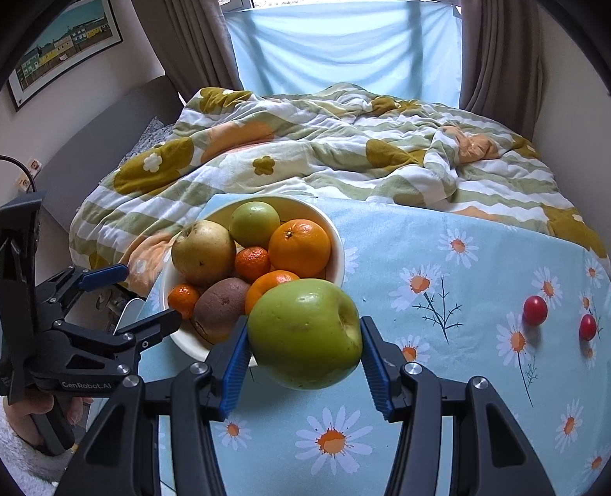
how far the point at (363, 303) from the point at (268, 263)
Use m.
about 0.099 metres
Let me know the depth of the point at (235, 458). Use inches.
about 5.7 inches
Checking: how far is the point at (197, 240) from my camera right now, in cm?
about 21.5 centimetres
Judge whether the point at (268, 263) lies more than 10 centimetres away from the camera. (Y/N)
Y
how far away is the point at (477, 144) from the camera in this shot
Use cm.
about 61.2 centimetres
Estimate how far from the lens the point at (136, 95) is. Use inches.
about 35.4 inches
